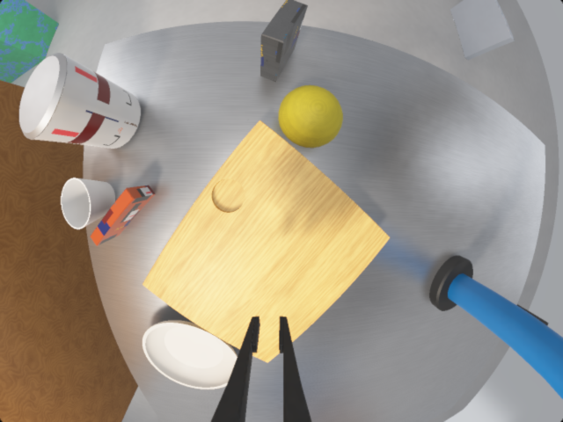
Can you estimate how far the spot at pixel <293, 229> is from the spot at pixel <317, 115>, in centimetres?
roughly 9.7cm
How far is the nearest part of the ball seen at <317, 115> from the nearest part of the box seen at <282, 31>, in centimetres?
roughly 2.5cm
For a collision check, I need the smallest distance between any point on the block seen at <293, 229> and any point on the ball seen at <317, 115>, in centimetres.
roughly 0.4cm
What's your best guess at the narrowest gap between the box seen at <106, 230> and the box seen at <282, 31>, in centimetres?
roughly 16.2cm
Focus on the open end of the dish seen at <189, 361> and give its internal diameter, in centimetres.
roughly 12.2cm
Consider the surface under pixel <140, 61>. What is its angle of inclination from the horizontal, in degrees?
roughly 0 deg
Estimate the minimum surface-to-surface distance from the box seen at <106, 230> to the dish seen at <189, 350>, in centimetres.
roughly 10.9cm
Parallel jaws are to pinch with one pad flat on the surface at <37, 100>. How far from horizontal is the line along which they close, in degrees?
roughly 90 deg
